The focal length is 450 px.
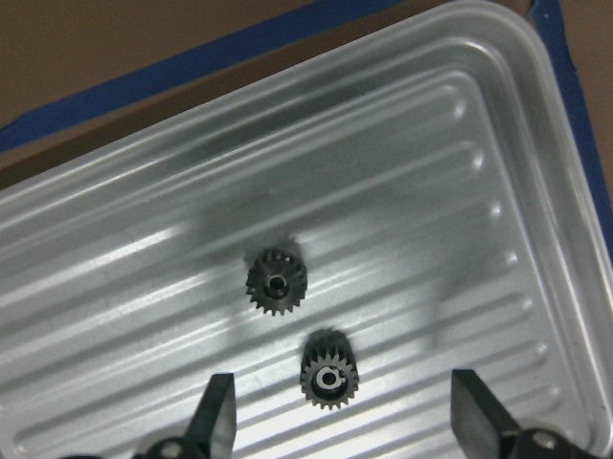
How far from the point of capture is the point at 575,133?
16.0cm

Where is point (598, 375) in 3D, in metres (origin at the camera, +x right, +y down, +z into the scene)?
(0.112, 0.057, 0.172)

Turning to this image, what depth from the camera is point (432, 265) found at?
164mm

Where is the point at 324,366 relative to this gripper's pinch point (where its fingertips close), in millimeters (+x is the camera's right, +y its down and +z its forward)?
(-6, -8, 2)

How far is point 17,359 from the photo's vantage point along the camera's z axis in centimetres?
16.6

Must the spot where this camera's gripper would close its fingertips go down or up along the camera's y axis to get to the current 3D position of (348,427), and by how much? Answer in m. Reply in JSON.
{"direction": "down", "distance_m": 0.020}

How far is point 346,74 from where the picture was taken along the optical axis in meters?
0.152

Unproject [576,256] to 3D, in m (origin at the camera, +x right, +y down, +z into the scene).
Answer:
(0.098, 0.010, 0.162)

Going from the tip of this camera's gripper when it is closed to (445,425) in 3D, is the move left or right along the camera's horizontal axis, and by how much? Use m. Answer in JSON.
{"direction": "right", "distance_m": 0.042}

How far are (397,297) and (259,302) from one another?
52 millimetres

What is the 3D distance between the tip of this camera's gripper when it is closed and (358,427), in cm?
2.5

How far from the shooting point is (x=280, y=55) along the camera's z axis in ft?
0.507

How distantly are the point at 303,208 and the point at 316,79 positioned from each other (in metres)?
0.045

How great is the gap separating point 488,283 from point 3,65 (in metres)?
0.190

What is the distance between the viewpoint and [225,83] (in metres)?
0.156

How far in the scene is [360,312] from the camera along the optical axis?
0.166m

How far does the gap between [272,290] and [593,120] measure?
130mm

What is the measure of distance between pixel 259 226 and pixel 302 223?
0.016 metres

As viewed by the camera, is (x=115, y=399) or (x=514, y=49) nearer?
(x=514, y=49)

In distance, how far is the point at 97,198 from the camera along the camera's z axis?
0.157m

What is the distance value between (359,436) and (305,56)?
0.144m

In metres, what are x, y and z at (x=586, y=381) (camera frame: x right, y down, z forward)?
(0.108, 0.059, 0.173)

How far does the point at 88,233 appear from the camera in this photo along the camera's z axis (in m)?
0.160
